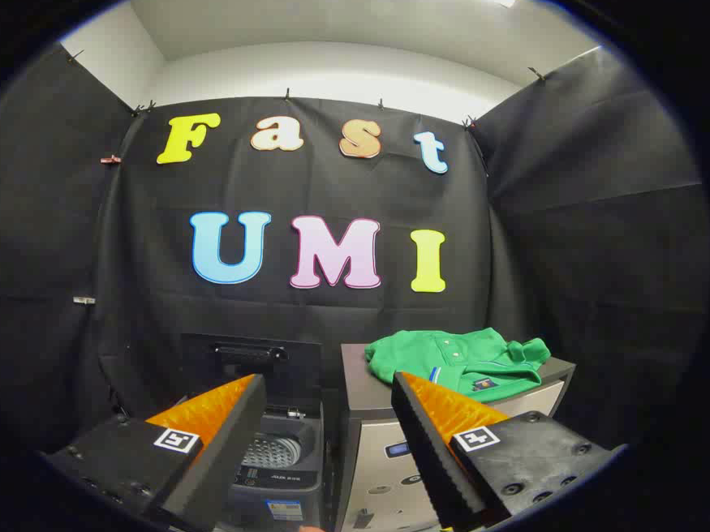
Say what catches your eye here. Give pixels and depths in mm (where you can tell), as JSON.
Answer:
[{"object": "washer", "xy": [281, 458]}, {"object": "grey cabinet", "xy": [374, 450], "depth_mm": 294}]

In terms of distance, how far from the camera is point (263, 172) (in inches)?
38.73

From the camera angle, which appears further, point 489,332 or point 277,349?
point 277,349

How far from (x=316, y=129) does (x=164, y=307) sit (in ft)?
3.60

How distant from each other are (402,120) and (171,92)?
1320mm

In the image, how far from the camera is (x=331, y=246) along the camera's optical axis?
3.355 feet

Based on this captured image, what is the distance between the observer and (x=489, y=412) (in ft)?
0.29

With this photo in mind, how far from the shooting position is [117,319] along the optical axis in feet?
2.46

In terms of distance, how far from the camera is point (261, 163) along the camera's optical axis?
3.231 feet

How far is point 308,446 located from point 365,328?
61.6 cm

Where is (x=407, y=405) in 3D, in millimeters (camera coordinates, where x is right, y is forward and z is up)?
(27, 112, -77)

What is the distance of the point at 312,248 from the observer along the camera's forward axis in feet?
3.28

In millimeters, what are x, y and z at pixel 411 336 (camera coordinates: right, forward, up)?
(118, 518, -165)

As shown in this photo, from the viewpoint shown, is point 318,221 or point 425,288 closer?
point 318,221

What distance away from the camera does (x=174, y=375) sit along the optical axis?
796 mm

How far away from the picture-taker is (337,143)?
1083mm

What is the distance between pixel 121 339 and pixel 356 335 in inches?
39.76

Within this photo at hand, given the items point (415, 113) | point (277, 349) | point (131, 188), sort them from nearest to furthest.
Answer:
point (277, 349)
point (131, 188)
point (415, 113)
